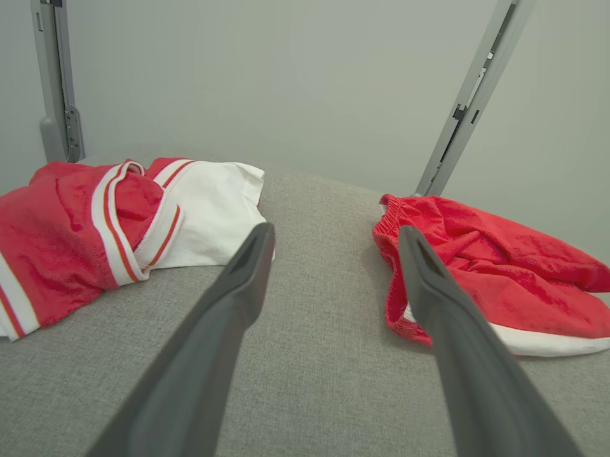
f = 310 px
The surface at (x=183, y=187) further away than the surface at (x=110, y=155)? Return a boolean. False
How far does the surface at (x=595, y=183) lie from the point of view of this shot? Around 31 inches
Can you tell how far the surface at (x=379, y=400) is from the camera? Around 8 inches
camera to the surface at (x=544, y=50) distance pls Around 26 inches
How far is the surface at (x=513, y=242) from the surface at (x=183, y=187)? Around 14 inches
Find the distance between the surface at (x=513, y=242) and the camera. Around 13 inches
Could you check if the surface at (x=253, y=209) is closer to the camera than 5.4 inches? Return a boolean. False
